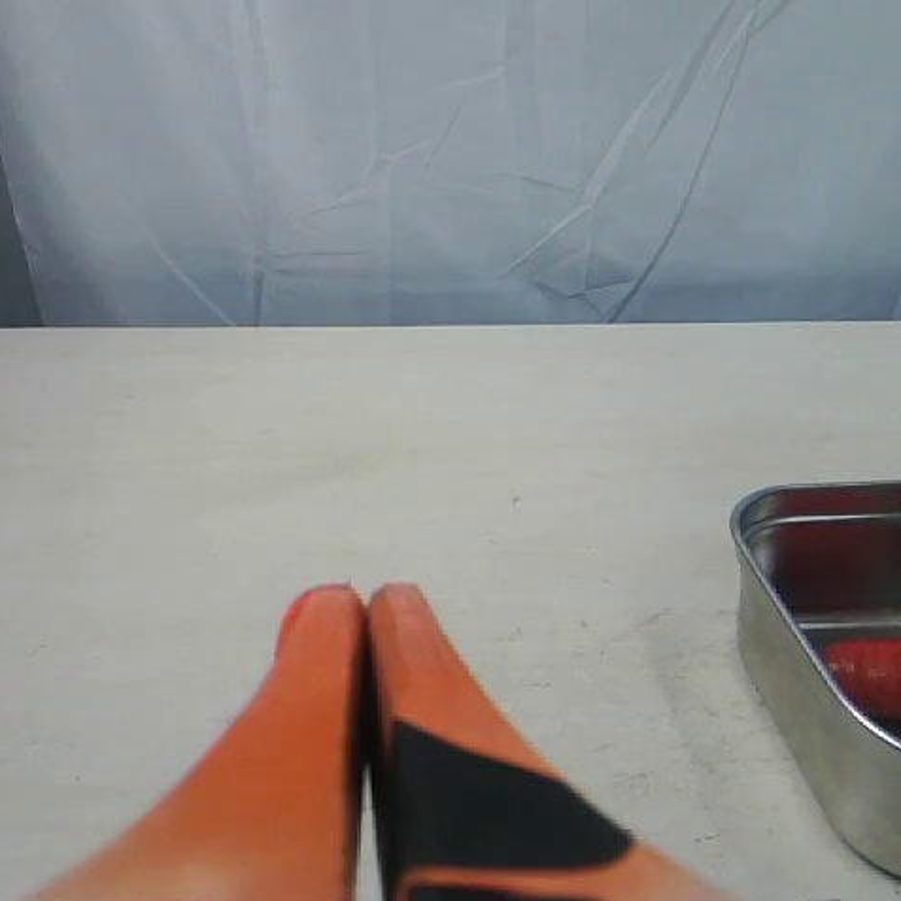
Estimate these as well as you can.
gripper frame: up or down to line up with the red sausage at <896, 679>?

down

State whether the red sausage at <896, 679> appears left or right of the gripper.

right

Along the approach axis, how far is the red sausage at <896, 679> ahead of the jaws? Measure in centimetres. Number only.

18.9

